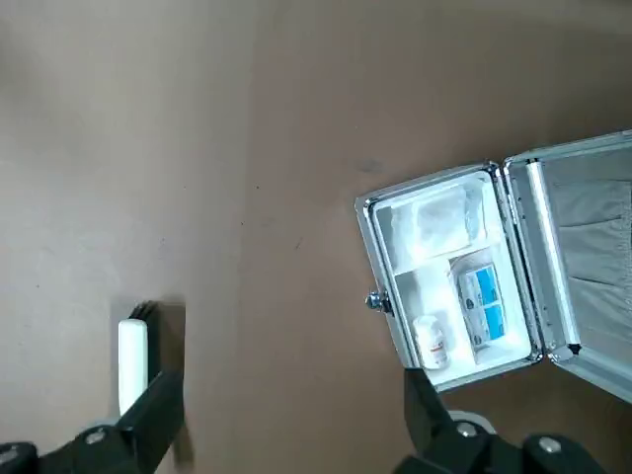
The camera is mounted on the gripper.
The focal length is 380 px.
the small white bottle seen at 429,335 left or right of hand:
Right.
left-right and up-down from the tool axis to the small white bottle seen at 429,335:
Right by 14.3 centimeters, down by 9.8 centimeters.
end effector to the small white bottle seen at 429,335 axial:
29.9 centimeters.
